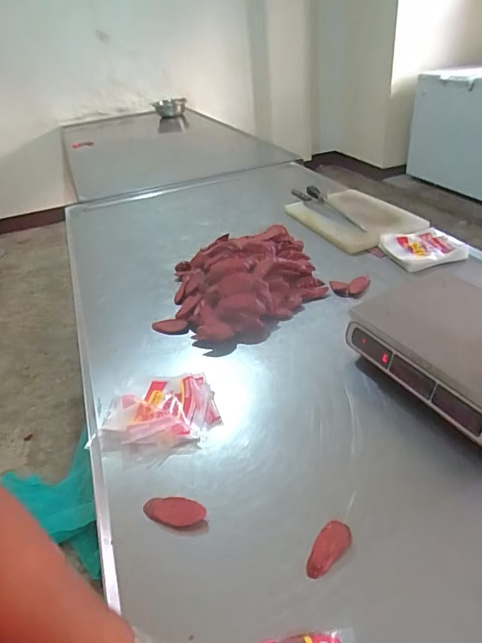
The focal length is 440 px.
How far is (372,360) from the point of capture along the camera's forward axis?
85.6 centimetres

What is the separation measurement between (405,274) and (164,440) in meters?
0.811

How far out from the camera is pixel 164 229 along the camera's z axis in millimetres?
1590

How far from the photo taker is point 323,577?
0.568 metres

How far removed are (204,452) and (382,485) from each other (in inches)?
11.62

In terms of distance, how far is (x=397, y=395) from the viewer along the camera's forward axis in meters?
0.795

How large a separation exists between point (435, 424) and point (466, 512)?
0.143 meters

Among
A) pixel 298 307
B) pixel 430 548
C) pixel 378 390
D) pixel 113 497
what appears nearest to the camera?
pixel 430 548

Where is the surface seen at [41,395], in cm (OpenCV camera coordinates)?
(-95.5, 35.7, 209.7)

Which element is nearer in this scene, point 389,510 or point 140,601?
point 140,601

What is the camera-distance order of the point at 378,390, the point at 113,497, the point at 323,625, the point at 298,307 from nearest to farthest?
the point at 323,625, the point at 113,497, the point at 378,390, the point at 298,307

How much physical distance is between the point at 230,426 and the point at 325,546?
0.274 metres

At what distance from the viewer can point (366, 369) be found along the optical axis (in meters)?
0.875

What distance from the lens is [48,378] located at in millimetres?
2180

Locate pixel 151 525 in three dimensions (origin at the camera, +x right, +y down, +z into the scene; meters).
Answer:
(-0.134, 0.304, 0.651)

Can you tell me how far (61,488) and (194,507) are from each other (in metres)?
1.201

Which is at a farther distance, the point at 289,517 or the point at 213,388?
the point at 213,388

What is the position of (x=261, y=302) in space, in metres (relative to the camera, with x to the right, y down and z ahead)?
(0.049, -0.047, 1.056)

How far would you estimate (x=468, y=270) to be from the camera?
115.2cm

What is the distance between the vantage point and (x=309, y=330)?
1014 millimetres

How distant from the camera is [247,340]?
99.1 centimetres

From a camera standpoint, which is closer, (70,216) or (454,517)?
(454,517)

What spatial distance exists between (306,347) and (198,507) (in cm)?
43.5
